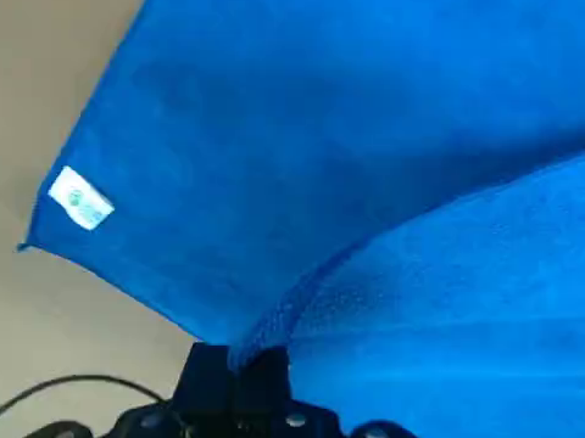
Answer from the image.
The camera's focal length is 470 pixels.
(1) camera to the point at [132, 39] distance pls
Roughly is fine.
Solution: Approx. 22 cm
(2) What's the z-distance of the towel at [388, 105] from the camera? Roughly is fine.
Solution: Approx. 22 cm
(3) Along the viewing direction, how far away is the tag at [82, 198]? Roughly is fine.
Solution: Approx. 26 cm
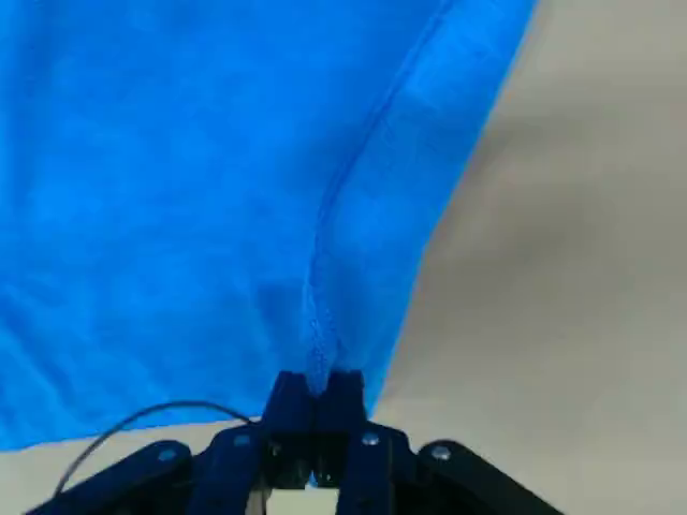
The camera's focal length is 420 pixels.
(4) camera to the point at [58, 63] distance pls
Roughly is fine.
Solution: Approx. 22 cm
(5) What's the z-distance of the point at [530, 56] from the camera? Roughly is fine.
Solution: Approx. 20 cm
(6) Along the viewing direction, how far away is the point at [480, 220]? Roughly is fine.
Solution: Approx. 24 cm
